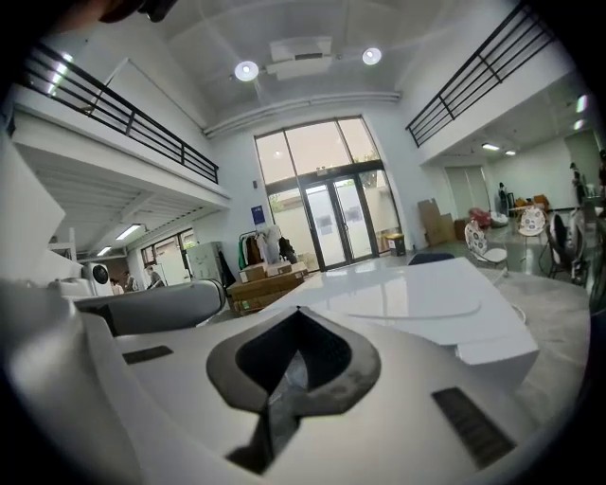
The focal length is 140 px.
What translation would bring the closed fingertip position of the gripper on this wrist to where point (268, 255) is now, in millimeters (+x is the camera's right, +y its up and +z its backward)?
(-773, -288, -3095)

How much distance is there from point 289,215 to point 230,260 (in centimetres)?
196.2

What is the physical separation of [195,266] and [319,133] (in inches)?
194.22

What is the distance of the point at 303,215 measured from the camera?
3.736 meters

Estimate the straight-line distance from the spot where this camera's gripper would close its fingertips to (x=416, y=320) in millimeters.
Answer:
168

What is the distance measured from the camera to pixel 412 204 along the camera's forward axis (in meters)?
3.221

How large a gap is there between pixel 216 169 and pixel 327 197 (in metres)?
3.193

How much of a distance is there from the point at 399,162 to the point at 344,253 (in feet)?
9.705

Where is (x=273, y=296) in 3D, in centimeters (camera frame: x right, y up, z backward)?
(-50.7, -95.9, -234.5)

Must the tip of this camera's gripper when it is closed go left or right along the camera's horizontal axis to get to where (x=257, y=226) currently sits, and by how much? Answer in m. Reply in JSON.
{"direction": "left", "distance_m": 1.145}

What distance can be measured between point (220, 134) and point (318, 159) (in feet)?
9.424

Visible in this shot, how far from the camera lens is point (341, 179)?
3675 millimetres

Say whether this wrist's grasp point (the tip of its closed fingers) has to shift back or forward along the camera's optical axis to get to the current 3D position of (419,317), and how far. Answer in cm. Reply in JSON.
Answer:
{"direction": "forward", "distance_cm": 3.8}

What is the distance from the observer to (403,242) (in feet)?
10.825

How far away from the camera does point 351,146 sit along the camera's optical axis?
3.552 meters

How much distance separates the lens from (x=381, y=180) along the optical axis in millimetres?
3558

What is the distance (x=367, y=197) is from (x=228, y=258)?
406.4 centimetres

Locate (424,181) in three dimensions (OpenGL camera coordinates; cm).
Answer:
(344.9, 166.8, -315.7)

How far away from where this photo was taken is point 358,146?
3.536 meters

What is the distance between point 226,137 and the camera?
337.7cm

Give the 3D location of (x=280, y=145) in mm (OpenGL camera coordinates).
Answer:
(-624, 2709, -3627)

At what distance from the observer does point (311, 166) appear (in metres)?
3.658
